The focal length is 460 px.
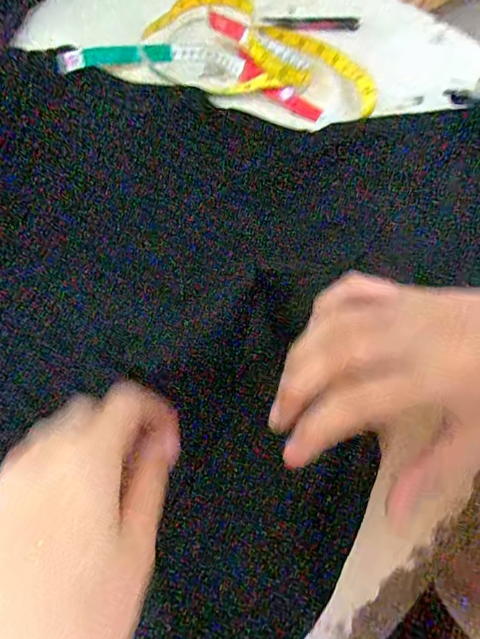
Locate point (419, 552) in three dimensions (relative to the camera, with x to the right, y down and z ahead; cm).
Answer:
(10.9, 14.2, 28.3)

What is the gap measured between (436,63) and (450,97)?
178 millimetres

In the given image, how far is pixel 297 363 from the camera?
20.9 centimetres

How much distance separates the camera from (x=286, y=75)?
469mm

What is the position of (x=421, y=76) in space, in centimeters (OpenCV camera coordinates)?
(23.6, -31.5, 58.6)

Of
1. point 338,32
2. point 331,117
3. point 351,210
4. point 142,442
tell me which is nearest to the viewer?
point 142,442

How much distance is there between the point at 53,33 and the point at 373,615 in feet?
2.591

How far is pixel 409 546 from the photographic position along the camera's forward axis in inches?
11.22

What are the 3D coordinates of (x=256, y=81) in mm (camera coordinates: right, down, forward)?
(17, -249, 474)

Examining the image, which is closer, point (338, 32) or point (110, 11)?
point (338, 32)

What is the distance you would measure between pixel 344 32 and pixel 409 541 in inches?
22.38

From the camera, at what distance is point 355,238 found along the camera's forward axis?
1.442 feet

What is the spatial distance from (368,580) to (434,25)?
60.0cm

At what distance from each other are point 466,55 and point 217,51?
0.309 metres

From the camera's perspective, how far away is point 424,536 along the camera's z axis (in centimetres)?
28.5

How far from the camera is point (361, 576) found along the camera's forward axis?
0.283 meters

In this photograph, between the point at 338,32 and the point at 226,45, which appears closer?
the point at 226,45

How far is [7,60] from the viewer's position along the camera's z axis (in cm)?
45.4

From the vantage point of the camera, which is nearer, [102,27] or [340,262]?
[340,262]

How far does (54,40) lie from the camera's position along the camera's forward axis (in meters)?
0.661

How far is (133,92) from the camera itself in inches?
18.27

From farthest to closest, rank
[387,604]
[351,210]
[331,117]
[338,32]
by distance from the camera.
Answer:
1. [338,32]
2. [331,117]
3. [351,210]
4. [387,604]

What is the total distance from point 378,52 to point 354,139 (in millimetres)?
242
